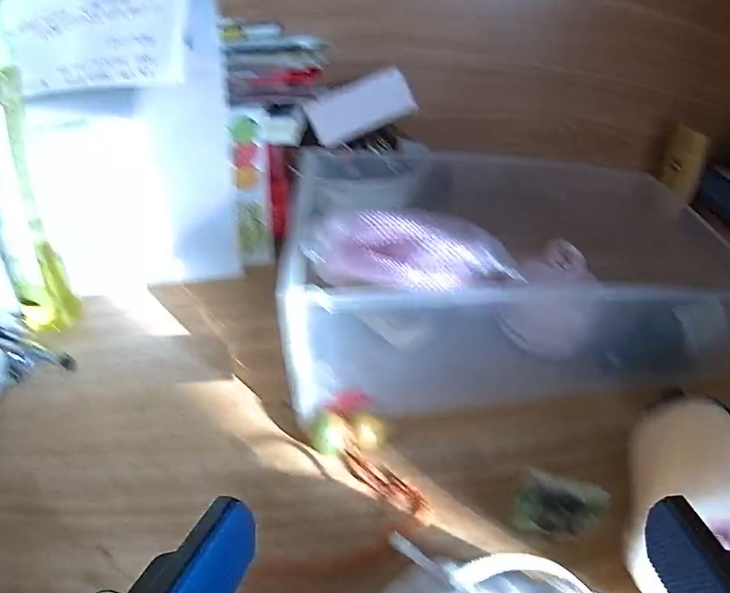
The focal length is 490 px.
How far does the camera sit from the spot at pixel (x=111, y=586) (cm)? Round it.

Looks like 15 centimeters.

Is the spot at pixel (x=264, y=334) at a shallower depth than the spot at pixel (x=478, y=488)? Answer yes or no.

No.

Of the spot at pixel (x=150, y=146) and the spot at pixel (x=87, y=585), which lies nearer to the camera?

The spot at pixel (x=87, y=585), I think.

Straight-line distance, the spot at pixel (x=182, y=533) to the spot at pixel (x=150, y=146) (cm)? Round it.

It comes to 22 centimeters.

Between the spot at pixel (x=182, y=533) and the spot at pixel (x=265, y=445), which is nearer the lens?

The spot at pixel (x=182, y=533) is nearer.

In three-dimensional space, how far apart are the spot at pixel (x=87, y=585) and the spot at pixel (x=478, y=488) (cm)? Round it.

approx 18 centimeters

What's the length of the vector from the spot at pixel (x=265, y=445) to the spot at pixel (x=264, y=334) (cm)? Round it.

That's roughly 8 centimeters.

